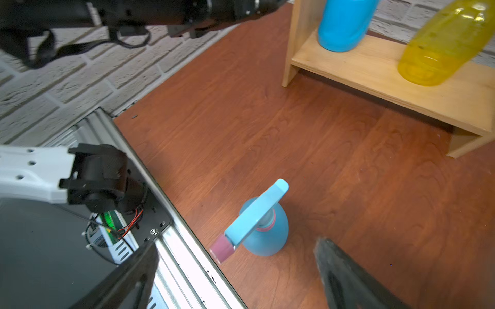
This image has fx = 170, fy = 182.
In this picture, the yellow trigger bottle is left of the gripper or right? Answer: Right
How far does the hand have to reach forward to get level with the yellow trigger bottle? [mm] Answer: 262 millimeters
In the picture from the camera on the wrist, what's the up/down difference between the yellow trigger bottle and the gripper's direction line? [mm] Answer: Up 80 millimeters
